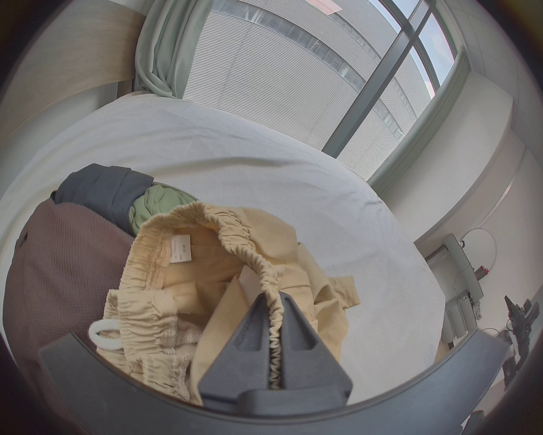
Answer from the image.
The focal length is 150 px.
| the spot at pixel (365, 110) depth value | 93 centimeters |
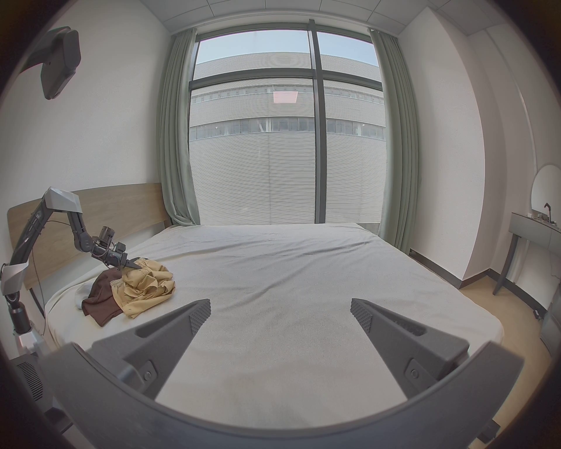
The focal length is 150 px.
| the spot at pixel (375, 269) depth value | 64 centimeters |
